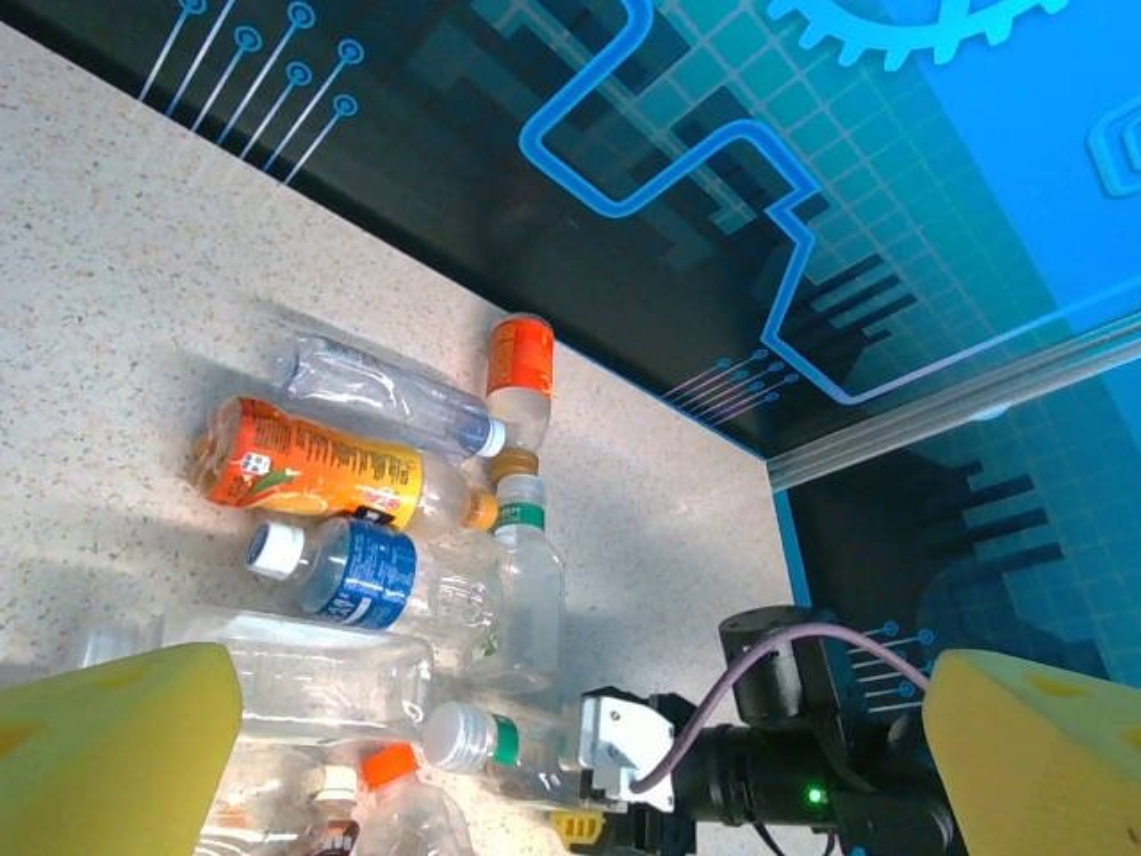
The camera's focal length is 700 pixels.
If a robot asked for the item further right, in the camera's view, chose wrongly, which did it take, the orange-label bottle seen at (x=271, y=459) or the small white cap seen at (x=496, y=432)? The orange-label bottle
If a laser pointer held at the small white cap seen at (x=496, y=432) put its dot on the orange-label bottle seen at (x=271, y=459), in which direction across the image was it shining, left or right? Left
